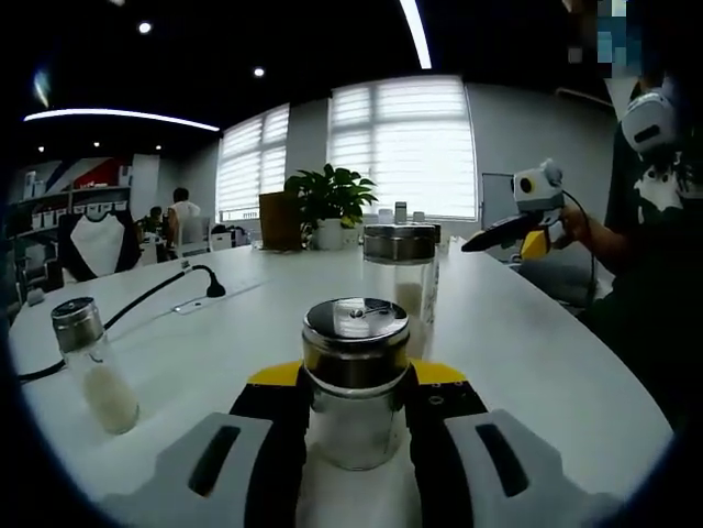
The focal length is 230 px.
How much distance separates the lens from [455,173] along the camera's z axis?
218.7 centimetres

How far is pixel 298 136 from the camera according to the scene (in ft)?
8.80

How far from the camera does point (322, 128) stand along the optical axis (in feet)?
8.36

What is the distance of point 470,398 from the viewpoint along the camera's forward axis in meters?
0.07

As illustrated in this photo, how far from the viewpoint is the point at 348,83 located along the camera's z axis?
7.584ft

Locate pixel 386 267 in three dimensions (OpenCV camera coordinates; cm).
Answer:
(1.7, 0.4, 15.0)

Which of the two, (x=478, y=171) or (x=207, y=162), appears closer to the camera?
(x=478, y=171)

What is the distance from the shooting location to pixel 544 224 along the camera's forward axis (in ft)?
0.69

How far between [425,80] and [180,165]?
5060 mm

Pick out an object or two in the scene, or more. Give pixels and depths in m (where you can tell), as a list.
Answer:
- white table (527, 352): 0.178 m
- bottle (355, 380): 0.072 m
- black cable (154, 292)

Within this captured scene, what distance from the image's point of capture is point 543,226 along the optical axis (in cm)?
21.0

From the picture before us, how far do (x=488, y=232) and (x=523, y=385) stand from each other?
0.774 ft

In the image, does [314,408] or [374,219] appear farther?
[374,219]

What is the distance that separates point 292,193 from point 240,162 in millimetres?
3171

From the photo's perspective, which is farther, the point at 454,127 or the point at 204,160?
the point at 204,160

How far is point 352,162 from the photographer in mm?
2545

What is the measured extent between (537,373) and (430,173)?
2.45 metres

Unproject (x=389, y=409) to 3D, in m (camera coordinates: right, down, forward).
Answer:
(0.012, 0.061, 0.081)
